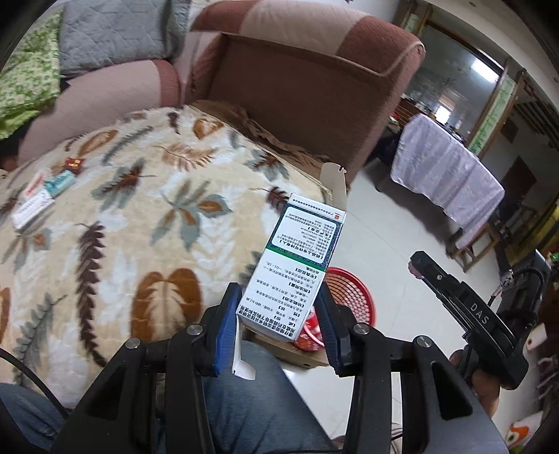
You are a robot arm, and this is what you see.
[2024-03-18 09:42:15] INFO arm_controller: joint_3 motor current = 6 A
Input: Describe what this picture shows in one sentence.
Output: A gripper holds a printed white and green carton in front of a bed or couch covered with a leaf-patterned cloth, with a pale floor and a cloth-draped table to the right.
Input: Camera-to-upright white printed carton near x=297, y=265 range?
Output: 10.6 cm
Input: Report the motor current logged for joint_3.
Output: The logged motor current for joint_3 is 6 A.
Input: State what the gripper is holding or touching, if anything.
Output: A printed white and green carton
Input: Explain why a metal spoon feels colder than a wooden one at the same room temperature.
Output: Metal conducts heat away from your hand faster than wood does.
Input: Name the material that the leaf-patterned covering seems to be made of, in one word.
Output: Fabric
Input: I'm wondering how far pixel x=227, y=128 is from the upright white printed carton near x=297, y=265.
Output: 65.7 cm
